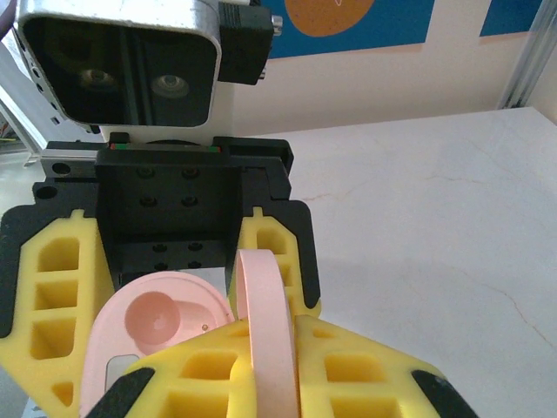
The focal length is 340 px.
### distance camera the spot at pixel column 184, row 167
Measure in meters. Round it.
0.13

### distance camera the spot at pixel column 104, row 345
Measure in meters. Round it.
0.09

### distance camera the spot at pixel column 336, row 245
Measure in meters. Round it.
0.49

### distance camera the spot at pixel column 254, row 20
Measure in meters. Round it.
0.09

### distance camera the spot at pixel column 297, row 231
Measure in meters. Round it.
0.13

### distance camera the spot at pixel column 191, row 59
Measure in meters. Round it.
0.08

